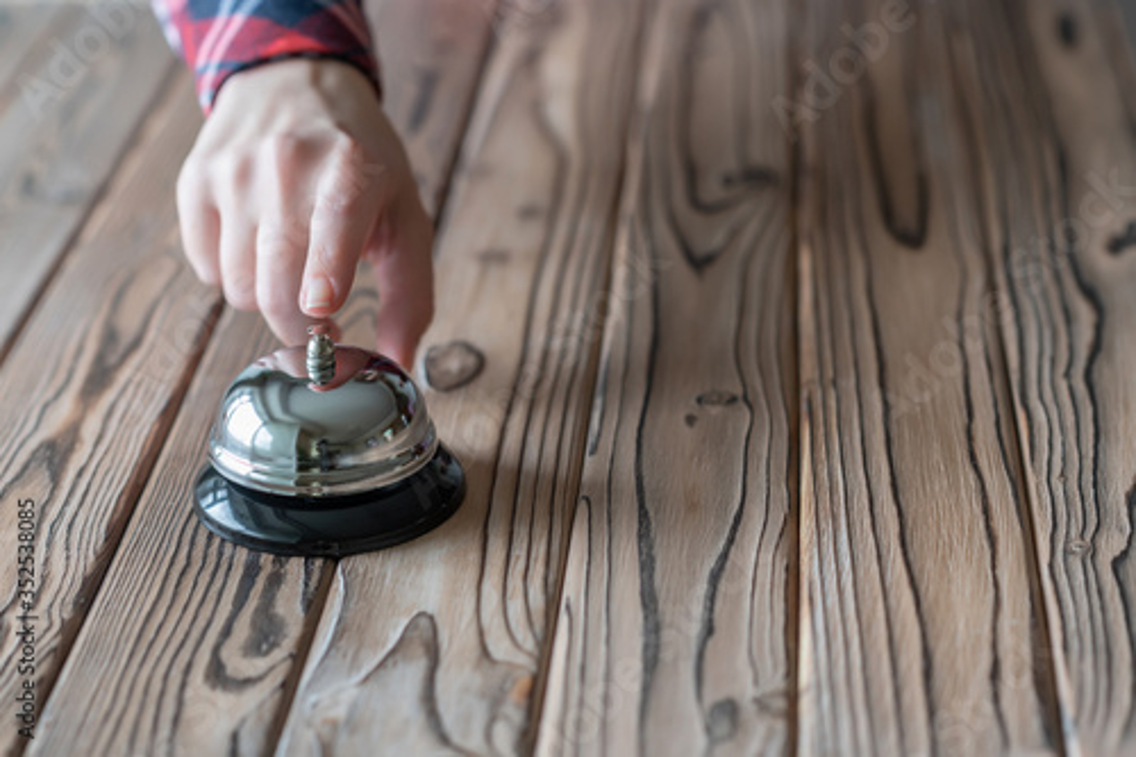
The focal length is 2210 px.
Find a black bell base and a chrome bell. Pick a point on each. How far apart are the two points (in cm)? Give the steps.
Black bell base: pixel (332, 512), depth ≈ 69.9 cm
Chrome bell: pixel (326, 455), depth ≈ 69.1 cm
Offset across the image ≈ 1.8 cm
Depth offset = 69.9 - 69.1 = 0.8 cm
Total distance = √(offset across the image² + depth offset²) = √(1.8² + 0.8²) = 2.0 cm
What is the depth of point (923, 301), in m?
0.834
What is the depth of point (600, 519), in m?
0.713
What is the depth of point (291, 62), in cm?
81.8
